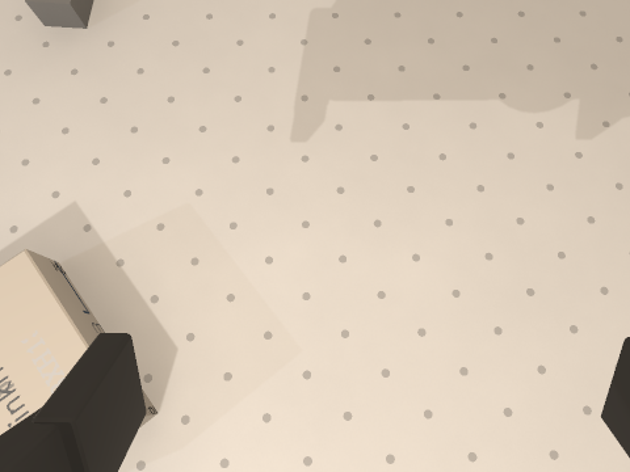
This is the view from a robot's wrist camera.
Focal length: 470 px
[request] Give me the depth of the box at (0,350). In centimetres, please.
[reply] 18.1 cm.
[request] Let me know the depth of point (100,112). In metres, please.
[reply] Around 0.239 m.
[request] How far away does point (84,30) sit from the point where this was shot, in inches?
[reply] Around 10.0 in.
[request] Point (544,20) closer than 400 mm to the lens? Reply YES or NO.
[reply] YES
